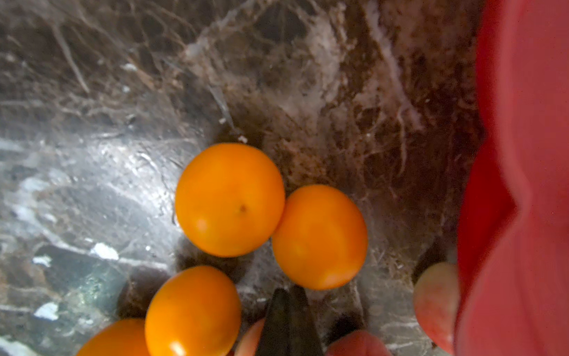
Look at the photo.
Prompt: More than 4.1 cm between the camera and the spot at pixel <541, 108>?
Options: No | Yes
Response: Yes

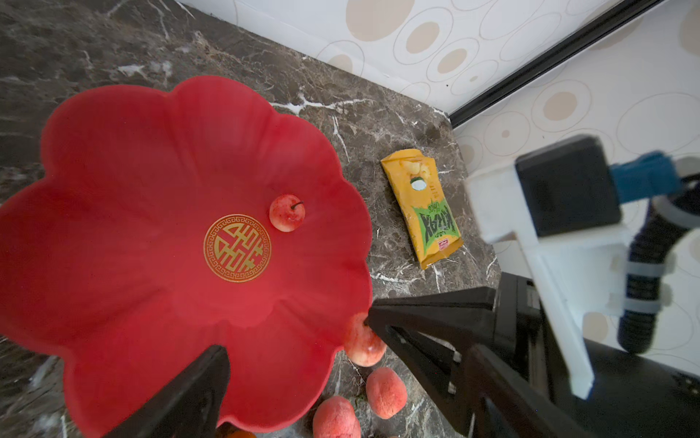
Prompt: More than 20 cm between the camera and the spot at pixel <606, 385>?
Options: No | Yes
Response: No

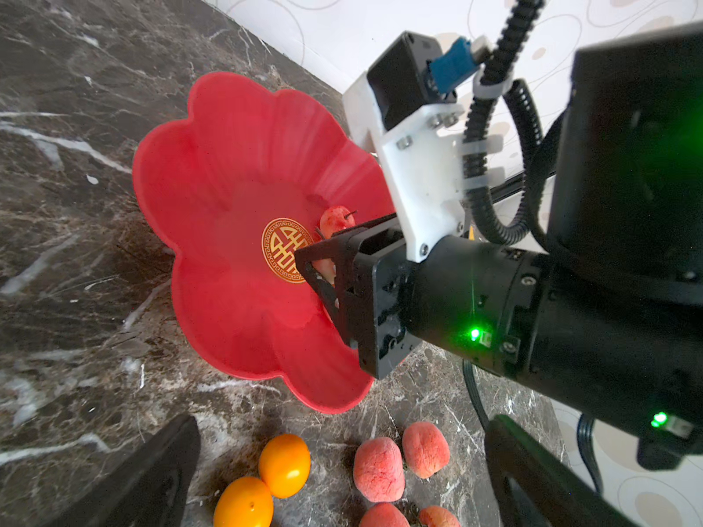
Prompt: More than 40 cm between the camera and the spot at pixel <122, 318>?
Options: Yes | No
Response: No

